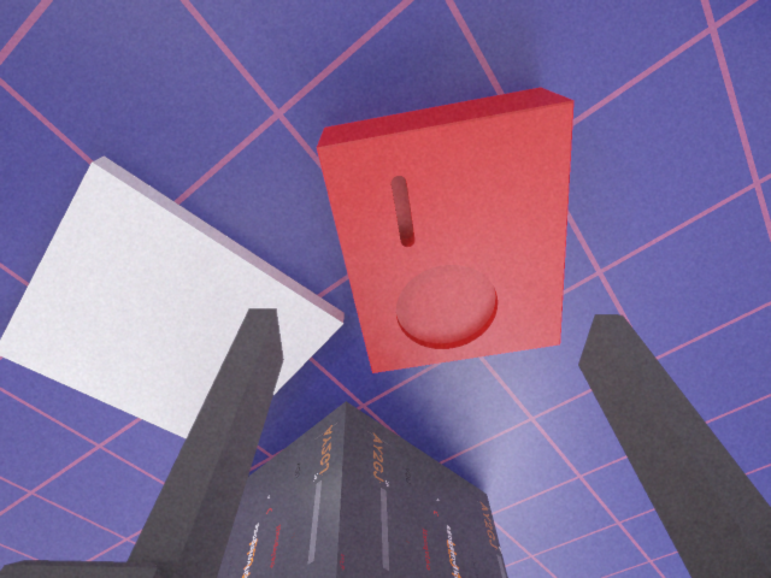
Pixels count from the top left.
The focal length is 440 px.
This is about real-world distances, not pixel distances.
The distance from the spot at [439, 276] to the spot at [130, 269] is 107 mm.
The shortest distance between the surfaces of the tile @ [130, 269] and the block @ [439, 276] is 9 mm.
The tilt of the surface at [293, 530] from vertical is 0 degrees.
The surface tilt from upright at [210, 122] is 90 degrees.
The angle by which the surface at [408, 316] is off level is 0 degrees.
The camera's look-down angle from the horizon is 58 degrees.
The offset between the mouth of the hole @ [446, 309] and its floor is 3 mm.
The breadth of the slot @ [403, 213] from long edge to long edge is 4 mm.
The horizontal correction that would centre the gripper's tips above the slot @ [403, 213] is 10 mm.
